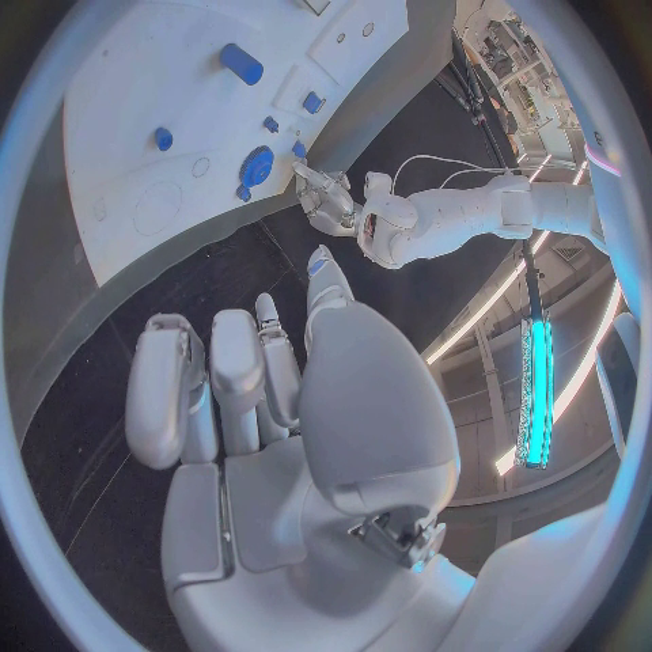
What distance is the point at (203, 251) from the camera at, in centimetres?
67.0 cm
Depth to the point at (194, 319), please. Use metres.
0.628 m
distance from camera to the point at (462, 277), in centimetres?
99.0 cm
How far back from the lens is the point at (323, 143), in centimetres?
33.8 cm
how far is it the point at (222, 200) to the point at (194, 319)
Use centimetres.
54.2 cm
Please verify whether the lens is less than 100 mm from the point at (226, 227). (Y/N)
N
